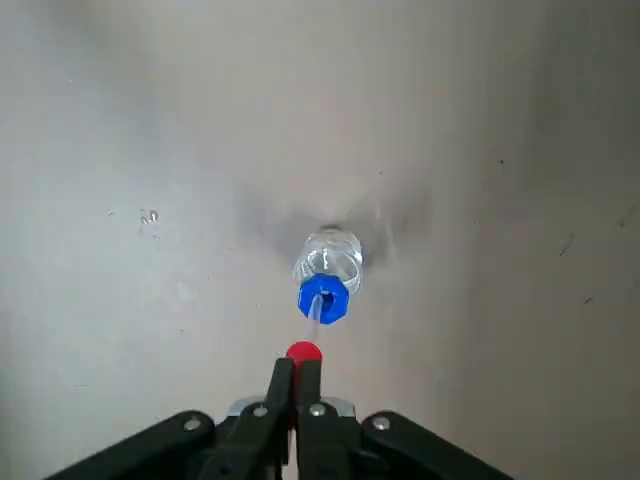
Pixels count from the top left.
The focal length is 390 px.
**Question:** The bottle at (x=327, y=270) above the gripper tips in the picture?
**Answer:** Yes.

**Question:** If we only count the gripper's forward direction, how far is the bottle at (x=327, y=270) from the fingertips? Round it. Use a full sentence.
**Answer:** In the pointing direction, the distance still to close between the jaws and the bottle at (x=327, y=270) is 5 inches.

